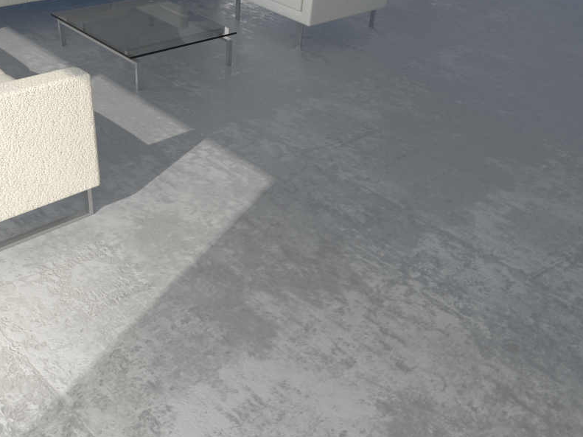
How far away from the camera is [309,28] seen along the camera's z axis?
4.58 m

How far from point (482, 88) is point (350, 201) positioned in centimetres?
165

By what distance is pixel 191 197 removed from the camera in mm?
2706

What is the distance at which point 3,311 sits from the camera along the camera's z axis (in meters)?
2.07

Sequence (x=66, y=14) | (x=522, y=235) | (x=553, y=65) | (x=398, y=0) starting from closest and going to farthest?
(x=522, y=235), (x=66, y=14), (x=553, y=65), (x=398, y=0)

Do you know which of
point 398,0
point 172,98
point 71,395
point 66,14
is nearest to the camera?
point 71,395

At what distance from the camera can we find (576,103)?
12.9 feet

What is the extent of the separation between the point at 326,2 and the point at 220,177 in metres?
1.82

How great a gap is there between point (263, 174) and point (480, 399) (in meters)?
1.40

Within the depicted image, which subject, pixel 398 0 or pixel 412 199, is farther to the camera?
pixel 398 0

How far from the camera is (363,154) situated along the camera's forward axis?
3.15 m

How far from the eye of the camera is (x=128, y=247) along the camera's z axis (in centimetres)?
239

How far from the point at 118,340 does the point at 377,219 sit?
1187 millimetres

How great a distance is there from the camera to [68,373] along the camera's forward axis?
1.89m

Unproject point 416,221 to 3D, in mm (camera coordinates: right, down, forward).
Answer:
(518, 13, 2717)

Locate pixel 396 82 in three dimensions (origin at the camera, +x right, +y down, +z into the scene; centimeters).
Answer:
(63, -82, 394)

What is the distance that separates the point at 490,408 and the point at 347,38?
10.3 feet

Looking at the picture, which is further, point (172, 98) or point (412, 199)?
point (172, 98)

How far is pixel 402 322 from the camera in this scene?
7.22ft

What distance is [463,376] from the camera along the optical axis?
6.63 feet

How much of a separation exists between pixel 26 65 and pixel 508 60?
3041 millimetres

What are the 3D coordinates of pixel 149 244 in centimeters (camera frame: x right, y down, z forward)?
(-53, 10, 242)

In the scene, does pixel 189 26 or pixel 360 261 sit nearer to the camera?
pixel 360 261
